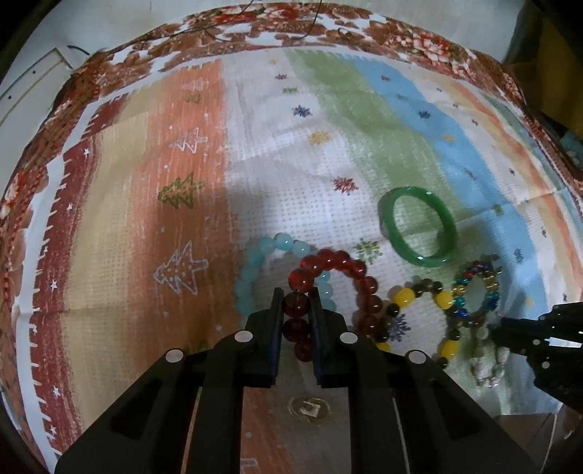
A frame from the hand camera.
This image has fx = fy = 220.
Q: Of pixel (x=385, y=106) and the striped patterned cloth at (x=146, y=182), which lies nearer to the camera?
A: the striped patterned cloth at (x=146, y=182)
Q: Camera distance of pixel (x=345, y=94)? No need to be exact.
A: 250 mm
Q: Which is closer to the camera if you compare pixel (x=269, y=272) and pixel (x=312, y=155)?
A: pixel (x=269, y=272)
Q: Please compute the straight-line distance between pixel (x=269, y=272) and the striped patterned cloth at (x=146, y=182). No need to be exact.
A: 143 mm
